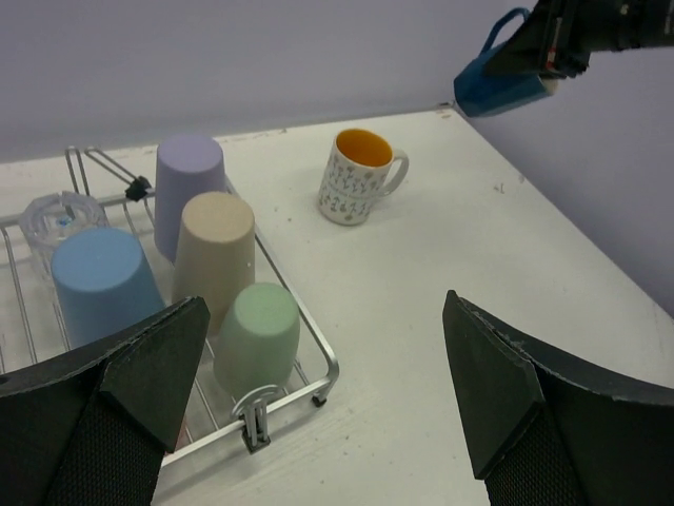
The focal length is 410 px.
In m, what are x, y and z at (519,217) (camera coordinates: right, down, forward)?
(0.326, -0.071, 0.757)

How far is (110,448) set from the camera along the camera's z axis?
0.090 meters

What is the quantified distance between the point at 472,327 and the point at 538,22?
44.3 cm

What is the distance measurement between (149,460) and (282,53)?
0.672m

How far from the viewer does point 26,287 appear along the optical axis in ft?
1.446

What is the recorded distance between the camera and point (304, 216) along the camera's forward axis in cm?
61.7

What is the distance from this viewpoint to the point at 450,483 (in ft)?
1.413

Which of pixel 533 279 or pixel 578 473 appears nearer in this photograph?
pixel 578 473

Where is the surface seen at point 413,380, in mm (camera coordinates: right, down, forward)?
(84, 149, 496)

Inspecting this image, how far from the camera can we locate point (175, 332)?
0.125 m

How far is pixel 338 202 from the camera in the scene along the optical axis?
0.593 m

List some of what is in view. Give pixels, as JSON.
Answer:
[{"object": "clear glass", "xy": [62, 216]}]

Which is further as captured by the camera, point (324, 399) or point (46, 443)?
point (324, 399)

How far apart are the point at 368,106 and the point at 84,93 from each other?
1.668ft

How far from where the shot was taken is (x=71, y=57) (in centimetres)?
51.7

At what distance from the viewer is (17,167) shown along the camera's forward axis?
0.537 meters

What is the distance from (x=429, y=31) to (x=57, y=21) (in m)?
0.605

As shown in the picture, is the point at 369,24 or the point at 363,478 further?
the point at 369,24
